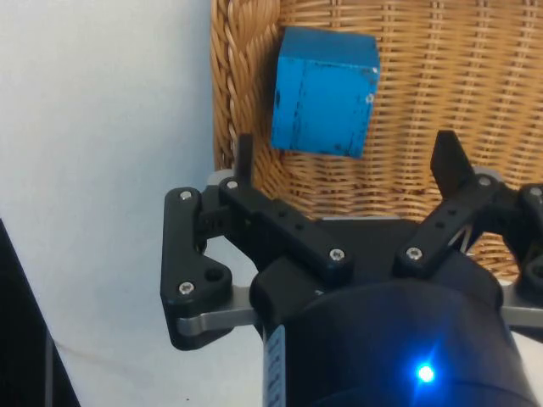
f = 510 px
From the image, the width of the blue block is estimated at 1.9in.
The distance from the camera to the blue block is 9.6in.
